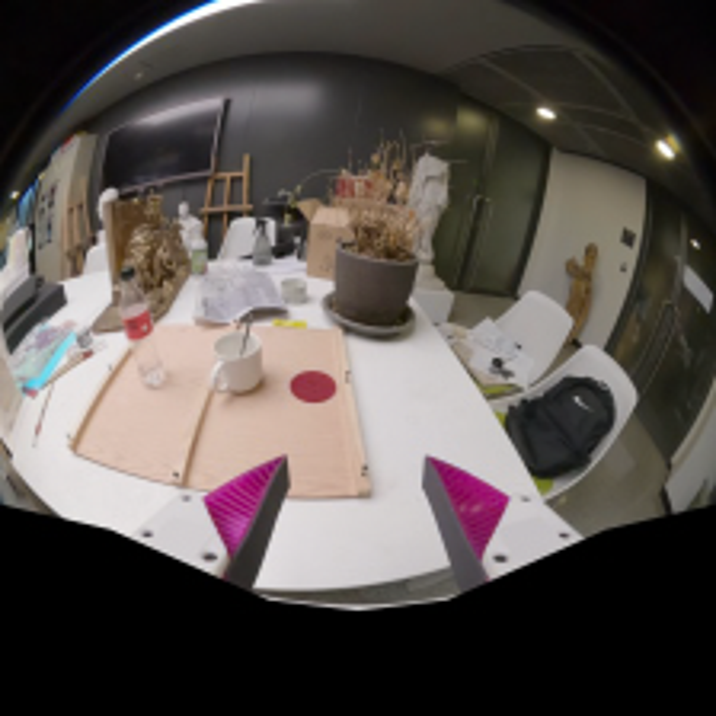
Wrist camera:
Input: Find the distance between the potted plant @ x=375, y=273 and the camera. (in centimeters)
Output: The potted plant @ x=375, y=273 sits about 63.5 cm away.
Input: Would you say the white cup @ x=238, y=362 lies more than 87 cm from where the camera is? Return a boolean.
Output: False
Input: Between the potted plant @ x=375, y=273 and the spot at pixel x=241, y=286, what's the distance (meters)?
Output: Around 0.490 m.
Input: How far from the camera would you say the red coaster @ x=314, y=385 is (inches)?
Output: Roughly 21.1 in.
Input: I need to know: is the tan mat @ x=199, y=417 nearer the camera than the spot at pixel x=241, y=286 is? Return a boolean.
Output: True
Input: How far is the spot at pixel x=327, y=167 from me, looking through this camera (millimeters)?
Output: 2140 mm or so.
